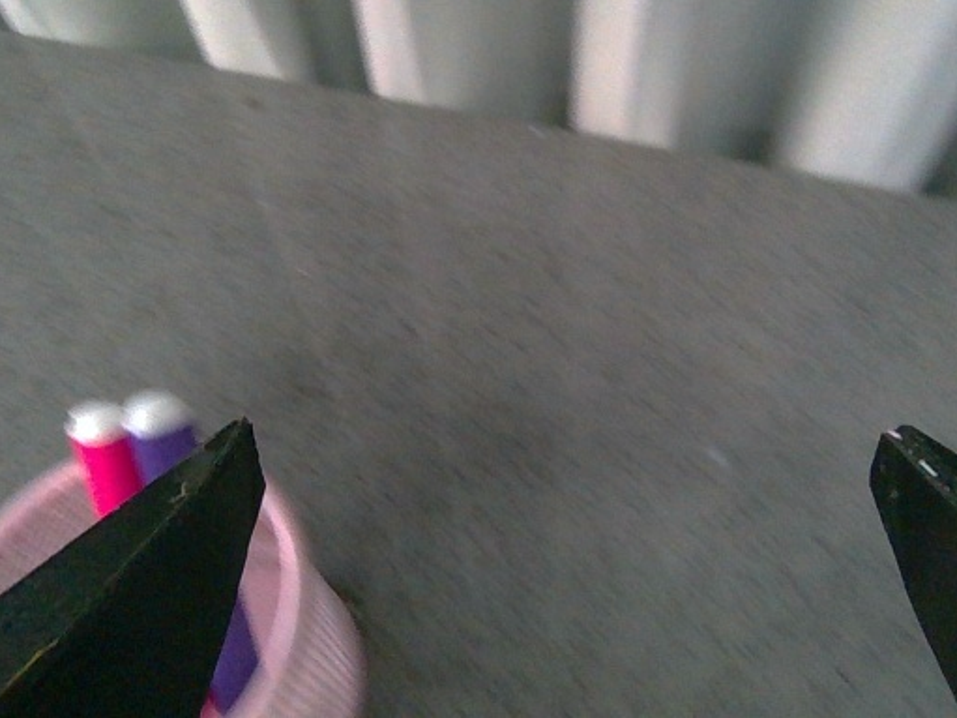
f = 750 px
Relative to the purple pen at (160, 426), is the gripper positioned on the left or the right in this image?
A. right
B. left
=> A
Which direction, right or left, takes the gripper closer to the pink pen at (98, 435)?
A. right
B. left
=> B
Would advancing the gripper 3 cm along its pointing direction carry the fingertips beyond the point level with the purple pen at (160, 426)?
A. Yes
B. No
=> B
